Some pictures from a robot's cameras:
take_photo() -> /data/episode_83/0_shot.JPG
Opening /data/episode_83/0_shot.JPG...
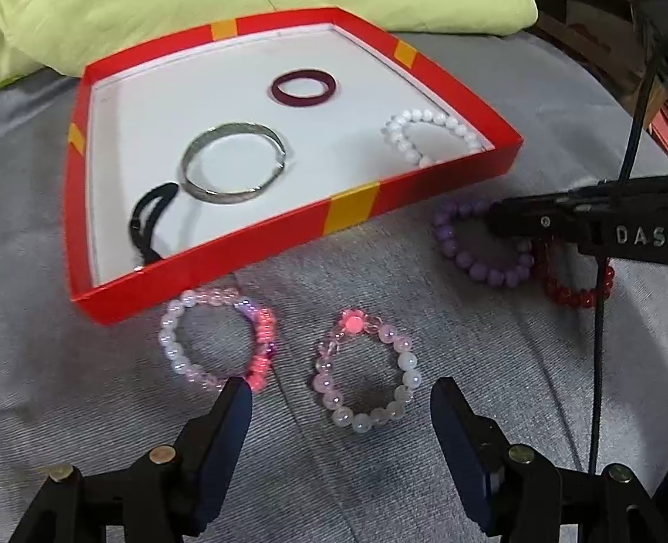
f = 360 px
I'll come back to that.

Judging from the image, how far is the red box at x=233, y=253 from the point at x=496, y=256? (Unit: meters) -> 0.135 meters.
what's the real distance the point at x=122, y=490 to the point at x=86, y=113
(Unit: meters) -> 0.284 meters.
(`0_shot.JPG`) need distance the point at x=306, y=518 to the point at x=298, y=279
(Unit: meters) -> 0.104 meters.
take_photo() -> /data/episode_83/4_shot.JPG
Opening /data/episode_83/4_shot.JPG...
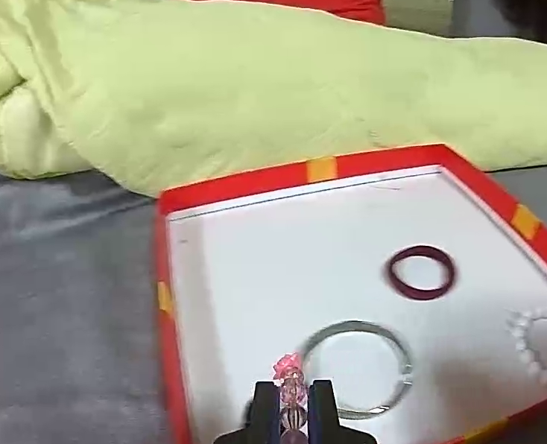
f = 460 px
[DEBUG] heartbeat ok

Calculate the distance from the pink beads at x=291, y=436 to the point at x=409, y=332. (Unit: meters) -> 0.169 meters.
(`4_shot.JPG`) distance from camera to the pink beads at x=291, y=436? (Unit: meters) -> 0.112 meters.
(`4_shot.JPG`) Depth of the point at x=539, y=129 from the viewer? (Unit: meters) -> 0.417 meters.
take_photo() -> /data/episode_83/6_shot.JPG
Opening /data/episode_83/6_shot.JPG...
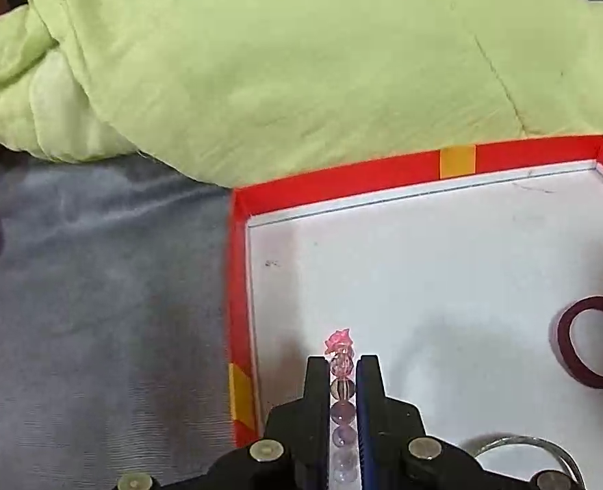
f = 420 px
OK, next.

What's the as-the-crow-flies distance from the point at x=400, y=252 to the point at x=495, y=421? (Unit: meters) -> 0.106 meters.
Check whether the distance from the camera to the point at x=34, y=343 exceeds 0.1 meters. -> Yes.
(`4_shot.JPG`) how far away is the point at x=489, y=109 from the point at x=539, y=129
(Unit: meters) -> 0.064 meters.
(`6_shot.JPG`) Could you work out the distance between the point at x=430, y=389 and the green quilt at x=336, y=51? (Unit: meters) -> 0.193 meters.
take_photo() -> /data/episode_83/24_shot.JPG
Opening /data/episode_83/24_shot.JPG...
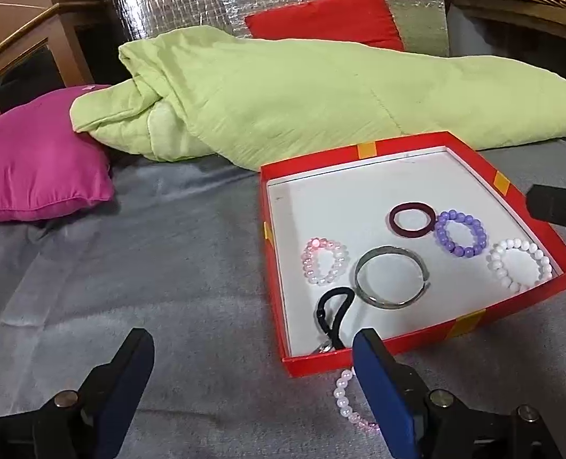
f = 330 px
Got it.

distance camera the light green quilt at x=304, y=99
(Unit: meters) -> 0.400 meters.
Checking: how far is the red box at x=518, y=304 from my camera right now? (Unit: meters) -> 0.204 meters.
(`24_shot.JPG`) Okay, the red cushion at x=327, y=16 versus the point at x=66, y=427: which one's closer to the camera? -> The point at x=66, y=427.
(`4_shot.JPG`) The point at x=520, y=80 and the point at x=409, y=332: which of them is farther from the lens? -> The point at x=520, y=80.
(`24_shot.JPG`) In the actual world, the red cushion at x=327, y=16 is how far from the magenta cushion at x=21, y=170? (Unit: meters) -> 0.830 meters.
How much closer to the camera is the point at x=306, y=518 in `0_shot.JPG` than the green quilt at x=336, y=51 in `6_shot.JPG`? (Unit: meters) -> 0.120 meters.
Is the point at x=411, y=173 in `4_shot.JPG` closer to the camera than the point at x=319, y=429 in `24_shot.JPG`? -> No.
